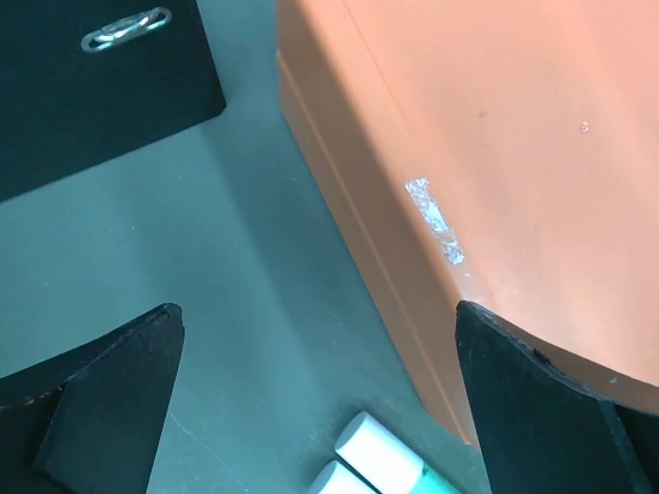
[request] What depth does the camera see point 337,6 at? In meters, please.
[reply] 0.18 meters.
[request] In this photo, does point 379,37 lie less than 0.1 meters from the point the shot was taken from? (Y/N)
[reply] N.
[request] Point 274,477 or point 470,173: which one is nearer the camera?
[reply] Point 470,173.
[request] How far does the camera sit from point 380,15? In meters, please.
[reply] 0.19 meters.
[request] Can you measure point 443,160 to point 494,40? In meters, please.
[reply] 0.06 meters.
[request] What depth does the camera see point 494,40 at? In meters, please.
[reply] 0.19 meters.
